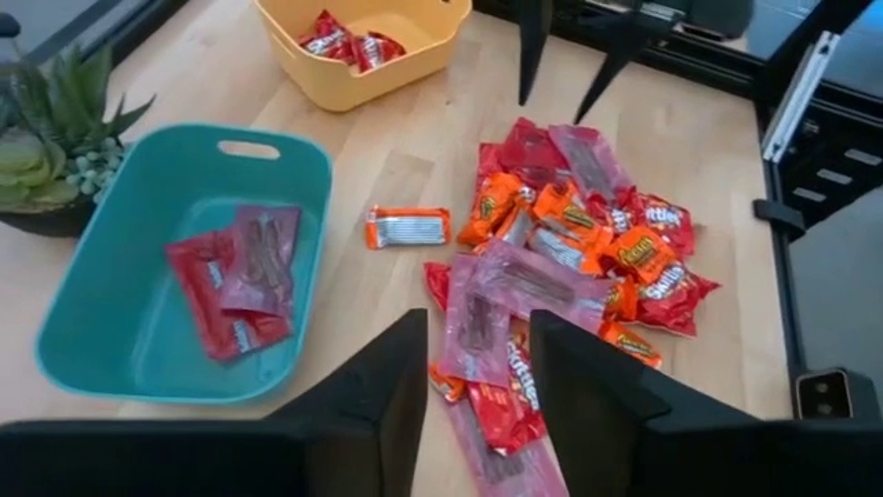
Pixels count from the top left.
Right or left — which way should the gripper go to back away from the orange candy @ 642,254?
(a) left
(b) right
(a) left
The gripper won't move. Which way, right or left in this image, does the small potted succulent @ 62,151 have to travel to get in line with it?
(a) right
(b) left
(a) right
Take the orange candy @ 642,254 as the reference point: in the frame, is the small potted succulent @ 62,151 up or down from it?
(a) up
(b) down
(a) up
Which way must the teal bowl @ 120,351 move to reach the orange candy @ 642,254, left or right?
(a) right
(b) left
(a) right
